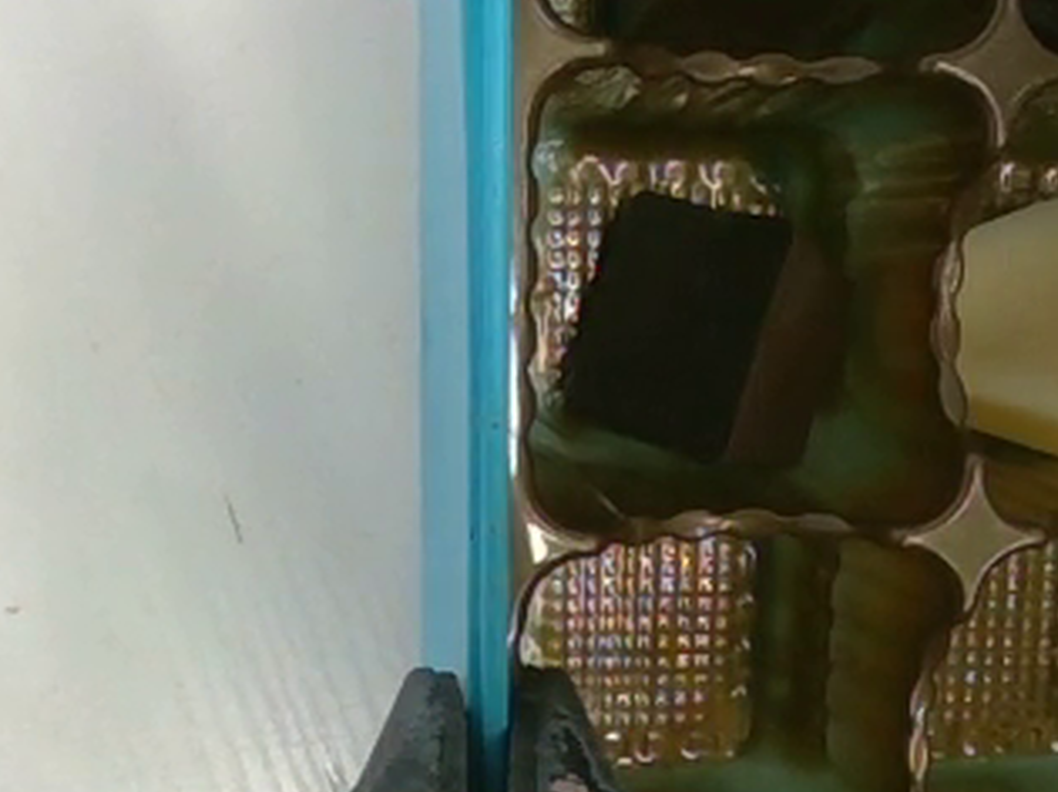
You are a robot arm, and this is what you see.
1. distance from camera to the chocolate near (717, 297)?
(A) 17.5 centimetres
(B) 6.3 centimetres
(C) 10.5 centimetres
A
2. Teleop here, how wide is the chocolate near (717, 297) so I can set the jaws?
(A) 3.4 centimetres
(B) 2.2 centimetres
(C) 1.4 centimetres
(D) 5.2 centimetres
A
